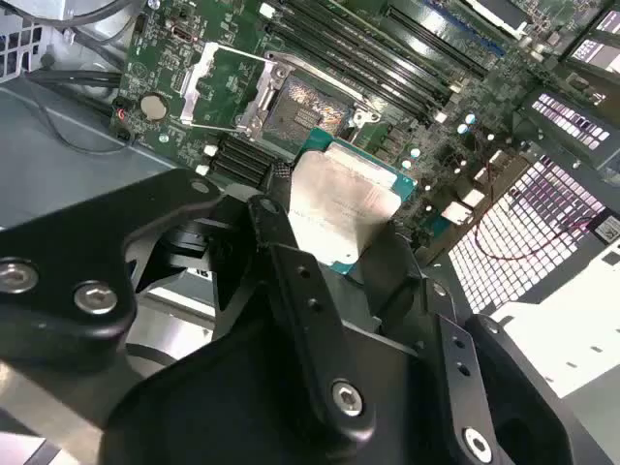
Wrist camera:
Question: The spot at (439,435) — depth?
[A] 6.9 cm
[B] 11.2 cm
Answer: A

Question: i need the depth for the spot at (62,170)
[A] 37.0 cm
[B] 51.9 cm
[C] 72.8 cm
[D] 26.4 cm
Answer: D

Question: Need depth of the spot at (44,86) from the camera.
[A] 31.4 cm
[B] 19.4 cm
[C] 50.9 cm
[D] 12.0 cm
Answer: A

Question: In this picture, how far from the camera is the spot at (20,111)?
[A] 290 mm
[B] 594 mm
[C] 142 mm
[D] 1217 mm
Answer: A

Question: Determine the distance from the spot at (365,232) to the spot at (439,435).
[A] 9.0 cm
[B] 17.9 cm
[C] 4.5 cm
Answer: A

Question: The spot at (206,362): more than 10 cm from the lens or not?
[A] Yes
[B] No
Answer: B

